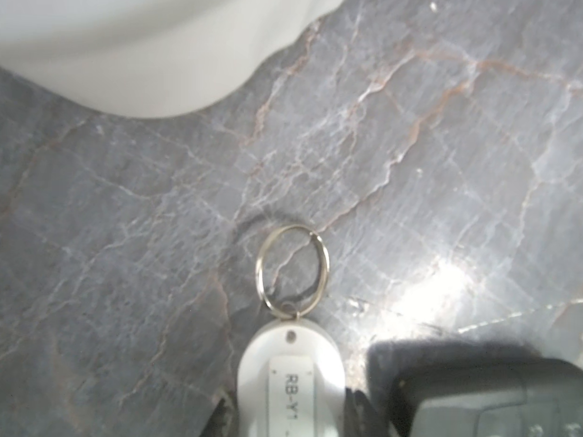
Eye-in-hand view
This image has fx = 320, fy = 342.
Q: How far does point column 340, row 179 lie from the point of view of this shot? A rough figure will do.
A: Roughly 0.10 meters.
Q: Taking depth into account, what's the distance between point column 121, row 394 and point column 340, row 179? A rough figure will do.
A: Best guess: 0.09 meters.
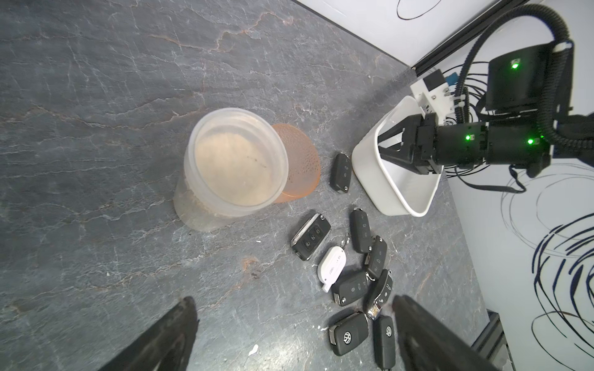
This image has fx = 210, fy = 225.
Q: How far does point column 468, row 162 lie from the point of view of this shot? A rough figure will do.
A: Roughly 0.29 meters.
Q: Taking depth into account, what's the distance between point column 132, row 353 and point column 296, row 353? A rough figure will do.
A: Best guess: 0.23 meters.
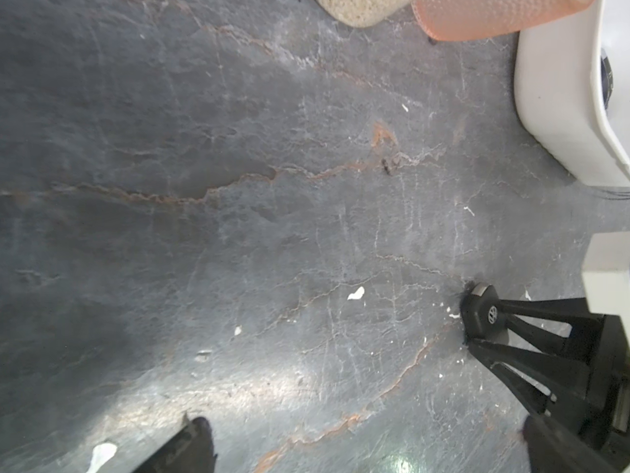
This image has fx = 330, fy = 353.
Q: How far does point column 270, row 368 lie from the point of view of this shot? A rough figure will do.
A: Roughly 0.15 meters.
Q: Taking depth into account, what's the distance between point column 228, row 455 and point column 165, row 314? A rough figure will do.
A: Best guess: 0.06 meters.
